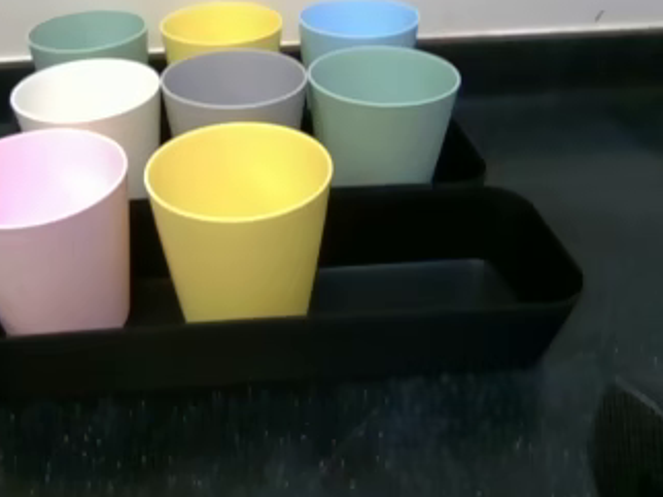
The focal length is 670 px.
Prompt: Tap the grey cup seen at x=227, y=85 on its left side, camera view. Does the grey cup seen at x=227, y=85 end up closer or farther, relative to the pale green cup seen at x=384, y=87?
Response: Closer

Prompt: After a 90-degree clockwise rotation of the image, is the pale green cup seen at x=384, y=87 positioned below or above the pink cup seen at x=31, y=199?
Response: Below

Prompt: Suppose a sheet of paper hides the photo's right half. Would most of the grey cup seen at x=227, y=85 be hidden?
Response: No

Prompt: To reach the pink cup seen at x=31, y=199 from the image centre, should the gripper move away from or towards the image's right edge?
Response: Away from

